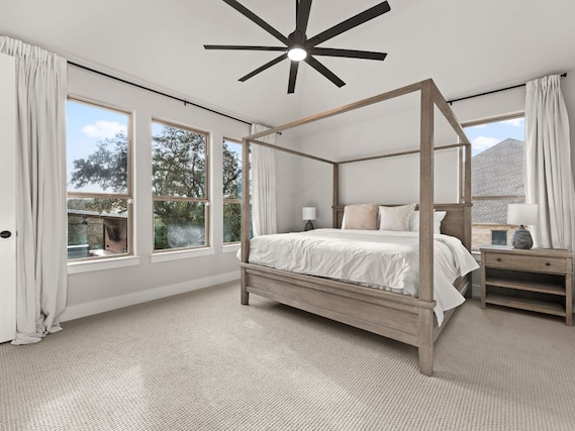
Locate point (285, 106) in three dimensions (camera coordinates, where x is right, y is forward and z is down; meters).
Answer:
(-0.03, 4.87, -1.85)

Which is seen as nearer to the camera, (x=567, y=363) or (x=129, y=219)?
(x=567, y=363)

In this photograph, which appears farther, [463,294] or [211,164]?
[211,164]

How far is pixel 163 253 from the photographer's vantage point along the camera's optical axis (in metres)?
3.67

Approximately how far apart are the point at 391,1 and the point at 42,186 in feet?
12.8

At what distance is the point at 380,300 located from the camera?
215 centimetres

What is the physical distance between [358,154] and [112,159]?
3.63 meters

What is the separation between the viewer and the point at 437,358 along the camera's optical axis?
213cm

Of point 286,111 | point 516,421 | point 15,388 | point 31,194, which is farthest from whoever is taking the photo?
point 286,111

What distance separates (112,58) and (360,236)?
327cm

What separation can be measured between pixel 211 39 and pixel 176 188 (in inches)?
73.8

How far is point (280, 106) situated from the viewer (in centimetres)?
480

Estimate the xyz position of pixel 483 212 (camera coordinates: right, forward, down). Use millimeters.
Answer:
(2616, 3809, -41)

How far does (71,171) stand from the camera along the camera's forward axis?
118 inches

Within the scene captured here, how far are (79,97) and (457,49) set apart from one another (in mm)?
4211

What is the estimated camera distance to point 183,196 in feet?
13.1

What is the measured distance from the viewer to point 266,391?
69.0 inches

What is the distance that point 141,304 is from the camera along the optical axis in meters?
3.40

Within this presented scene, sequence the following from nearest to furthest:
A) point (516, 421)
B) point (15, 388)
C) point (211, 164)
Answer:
point (516, 421) < point (15, 388) < point (211, 164)

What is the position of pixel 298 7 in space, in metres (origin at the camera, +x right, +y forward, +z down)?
(0.08, 2.05, -1.49)

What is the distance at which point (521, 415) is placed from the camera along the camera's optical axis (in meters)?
1.51

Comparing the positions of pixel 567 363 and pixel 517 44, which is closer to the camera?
pixel 567 363

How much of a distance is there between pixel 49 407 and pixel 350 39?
4377mm
